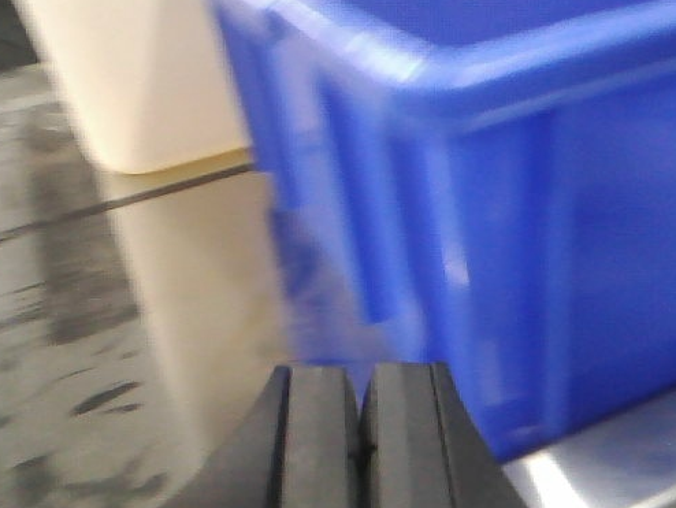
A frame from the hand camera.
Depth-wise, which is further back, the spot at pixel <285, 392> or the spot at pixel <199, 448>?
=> spot at pixel <199, 448>
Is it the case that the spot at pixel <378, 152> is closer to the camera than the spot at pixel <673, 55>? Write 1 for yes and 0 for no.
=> 0
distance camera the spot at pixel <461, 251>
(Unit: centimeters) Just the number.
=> 20.8
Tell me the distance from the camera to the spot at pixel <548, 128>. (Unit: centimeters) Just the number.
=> 18.5
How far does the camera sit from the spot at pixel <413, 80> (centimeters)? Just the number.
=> 17.1
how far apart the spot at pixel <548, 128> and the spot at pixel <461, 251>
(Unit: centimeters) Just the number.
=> 4.6
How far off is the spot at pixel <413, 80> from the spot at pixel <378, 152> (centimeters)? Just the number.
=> 4.8
